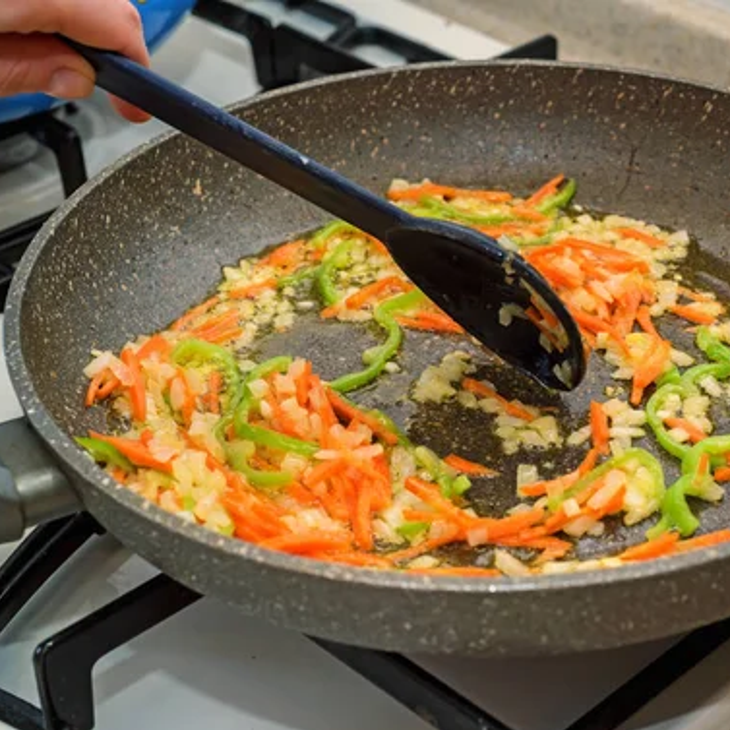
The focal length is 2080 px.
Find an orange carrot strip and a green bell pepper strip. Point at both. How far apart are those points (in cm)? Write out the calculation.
Orange carrot strip: pixel (308, 543), depth: about 57.7 cm
Green bell pepper strip: pixel (692, 473), depth: about 62.3 cm
Gap in the image plane: about 11.0 cm
Depth gap = 62.3 - 57.7 = 4.6 cm
Total distance = sqrt(gap in the image plane^2 + depth gap^2) = sqrt(11.0^2 + 4.6^2) = 11.9 cm
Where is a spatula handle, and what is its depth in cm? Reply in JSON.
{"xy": [241, 142], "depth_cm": 61.3}
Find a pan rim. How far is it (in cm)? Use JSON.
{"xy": [500, 587], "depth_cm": 50.9}
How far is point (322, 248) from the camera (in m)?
0.734
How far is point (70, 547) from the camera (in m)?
0.615
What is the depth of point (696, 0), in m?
0.880
